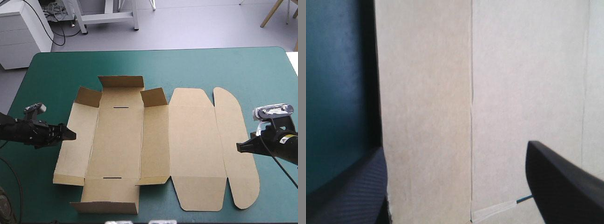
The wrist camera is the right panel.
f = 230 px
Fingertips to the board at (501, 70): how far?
141 mm
